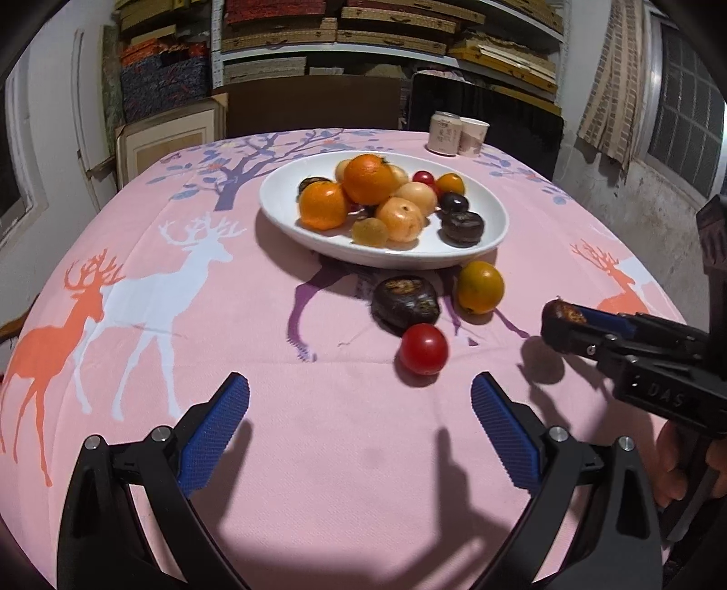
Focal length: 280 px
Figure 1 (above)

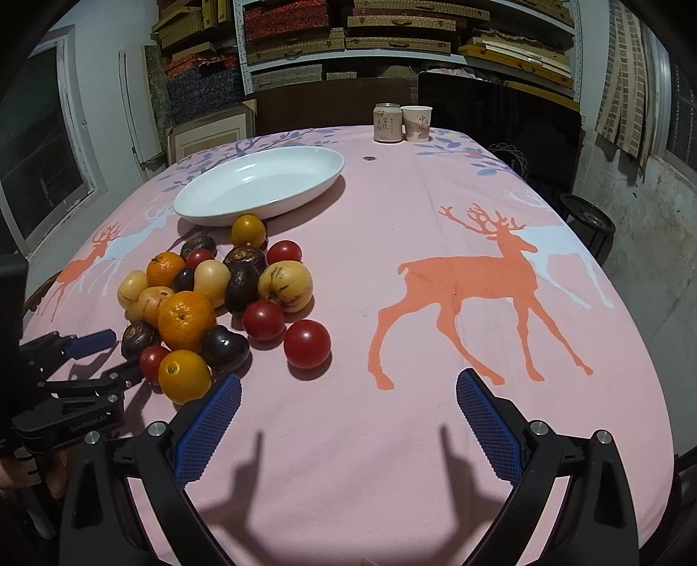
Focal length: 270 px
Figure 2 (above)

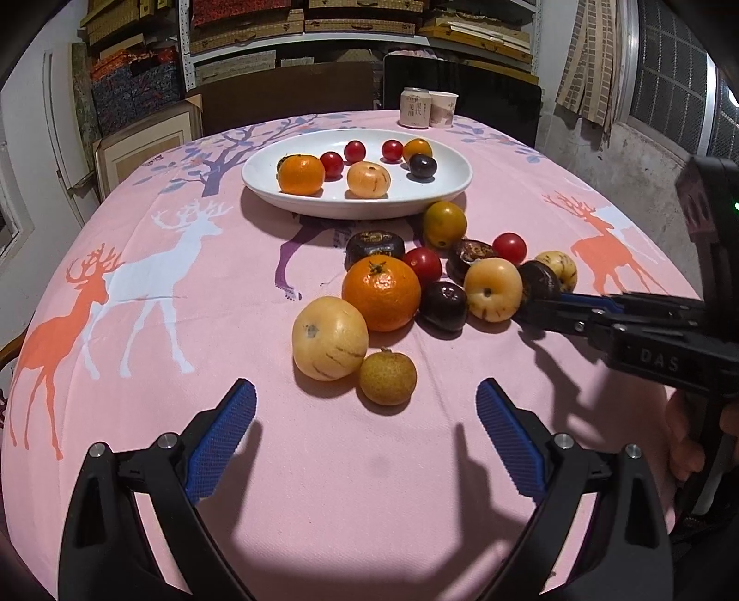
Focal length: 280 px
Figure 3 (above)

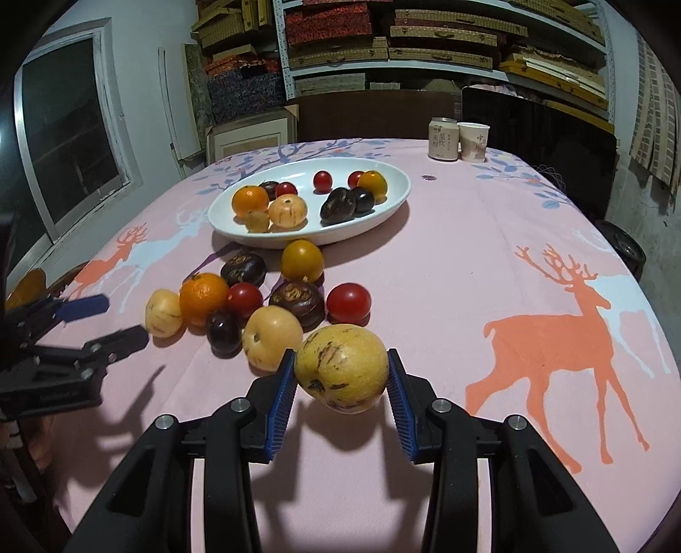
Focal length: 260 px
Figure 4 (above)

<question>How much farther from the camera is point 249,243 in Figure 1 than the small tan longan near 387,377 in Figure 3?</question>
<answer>0.110 meters.</answer>
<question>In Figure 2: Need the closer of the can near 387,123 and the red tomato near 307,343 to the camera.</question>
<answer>The red tomato.</answer>
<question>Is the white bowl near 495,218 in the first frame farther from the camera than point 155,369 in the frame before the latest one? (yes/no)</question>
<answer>Yes.</answer>
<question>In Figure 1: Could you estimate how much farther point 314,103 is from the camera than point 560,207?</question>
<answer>0.677 meters.</answer>
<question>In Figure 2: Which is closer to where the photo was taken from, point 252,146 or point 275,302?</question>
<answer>Point 275,302.</answer>
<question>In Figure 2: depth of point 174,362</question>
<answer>0.136 meters.</answer>
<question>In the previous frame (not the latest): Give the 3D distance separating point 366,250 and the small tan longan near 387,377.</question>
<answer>0.097 meters.</answer>
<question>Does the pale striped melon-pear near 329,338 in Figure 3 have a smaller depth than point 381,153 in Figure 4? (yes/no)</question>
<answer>Yes.</answer>
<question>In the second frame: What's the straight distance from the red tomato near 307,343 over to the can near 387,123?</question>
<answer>0.534 meters.</answer>
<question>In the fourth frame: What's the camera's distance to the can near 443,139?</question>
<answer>0.437 meters.</answer>
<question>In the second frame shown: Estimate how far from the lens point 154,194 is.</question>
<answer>0.436 meters.</answer>
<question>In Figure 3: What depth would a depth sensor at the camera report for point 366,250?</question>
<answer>0.196 meters.</answer>
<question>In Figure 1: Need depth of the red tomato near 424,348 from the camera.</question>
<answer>0.148 meters.</answer>
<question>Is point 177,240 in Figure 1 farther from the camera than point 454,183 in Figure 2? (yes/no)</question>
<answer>No.</answer>
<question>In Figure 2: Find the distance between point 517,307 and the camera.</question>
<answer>0.192 meters.</answer>
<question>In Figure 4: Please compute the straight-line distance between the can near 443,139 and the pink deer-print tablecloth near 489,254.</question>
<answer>0.342 meters.</answer>
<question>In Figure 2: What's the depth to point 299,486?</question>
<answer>0.118 meters.</answer>
